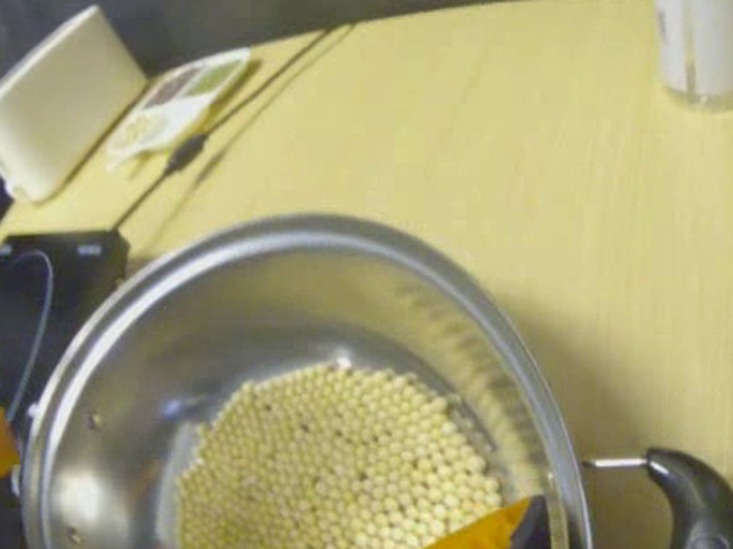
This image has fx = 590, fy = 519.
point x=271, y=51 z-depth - 24 inches
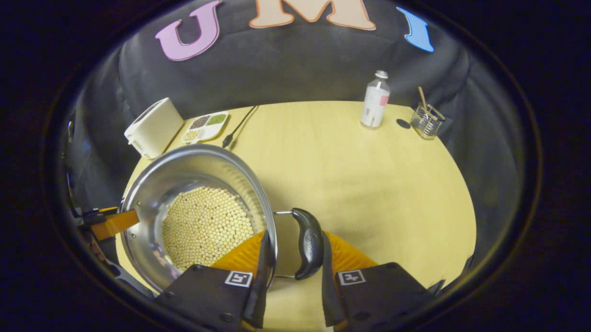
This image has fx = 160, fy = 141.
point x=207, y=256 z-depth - 6 inches
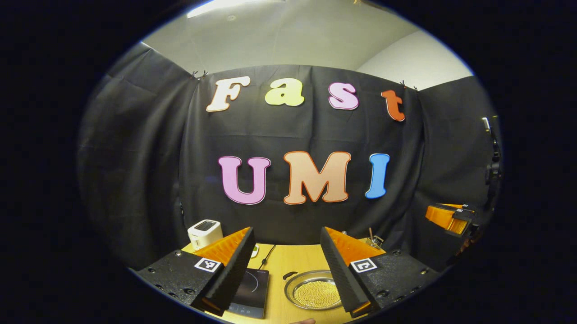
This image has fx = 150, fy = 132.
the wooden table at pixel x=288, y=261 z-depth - 23 inches
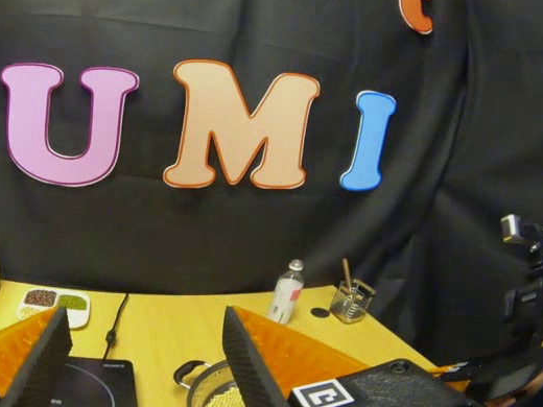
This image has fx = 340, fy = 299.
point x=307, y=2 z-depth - 26 inches
